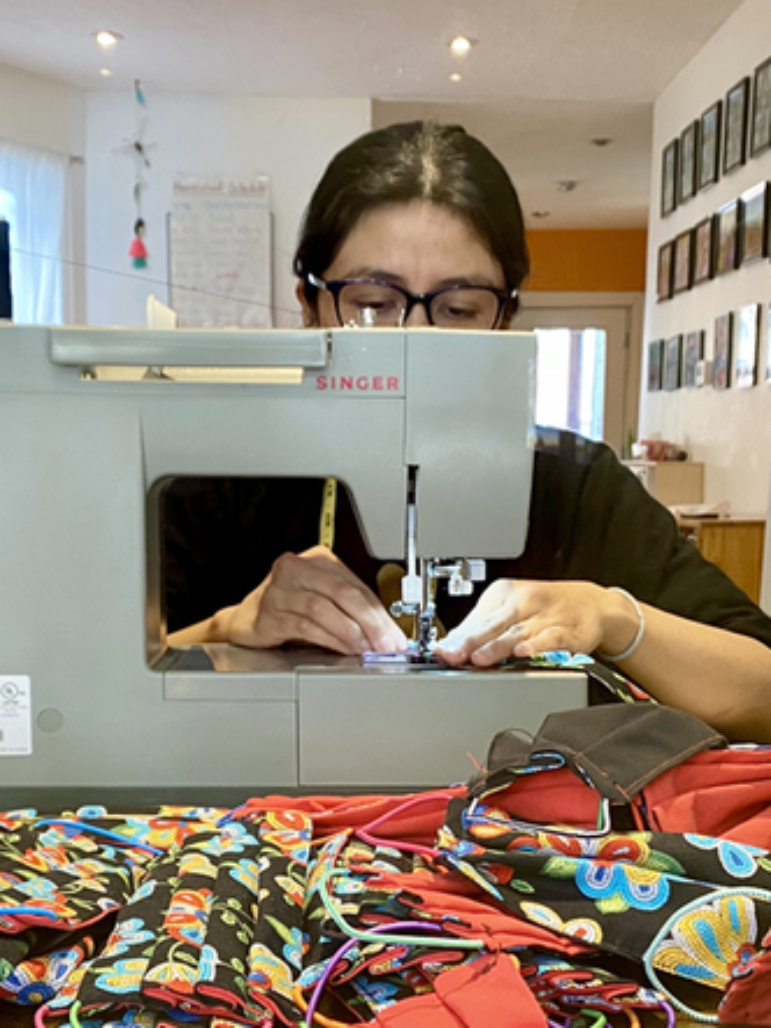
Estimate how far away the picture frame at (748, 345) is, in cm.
346.3
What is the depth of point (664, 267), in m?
4.605
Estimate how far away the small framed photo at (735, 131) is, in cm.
352.7
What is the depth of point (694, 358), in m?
4.184
